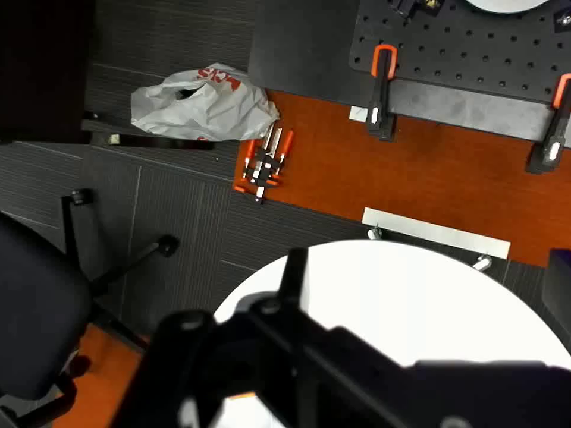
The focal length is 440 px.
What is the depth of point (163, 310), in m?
1.573
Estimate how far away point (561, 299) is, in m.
0.147
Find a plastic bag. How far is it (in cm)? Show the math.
Pixel: (207, 104)
Opposite edges: (131, 104), (267, 100)
Apparent size = √((267 - 131)² + (104 - 100)²) = 136 px
Actual size ≈ 38.5 cm
Distance from the camera = focal length × actual size / apparent size = 440 × 38.5 / 136 = 124.6 cm
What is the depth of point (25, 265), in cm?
110.5
